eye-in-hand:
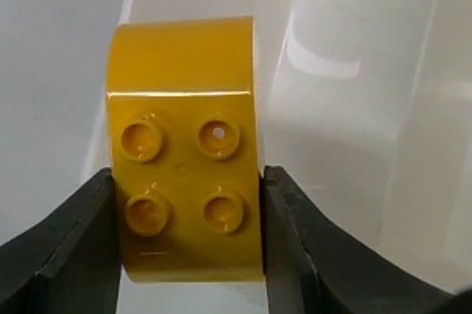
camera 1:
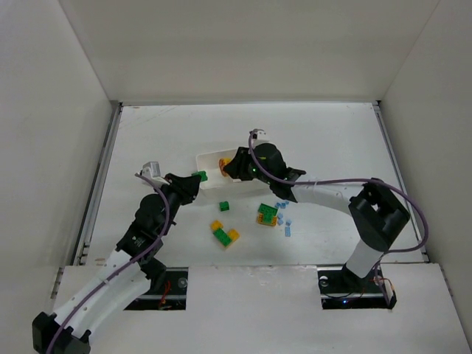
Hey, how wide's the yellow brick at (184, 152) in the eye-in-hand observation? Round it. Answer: 3 centimeters
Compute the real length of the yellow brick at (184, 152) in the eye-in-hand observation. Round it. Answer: 6 centimeters
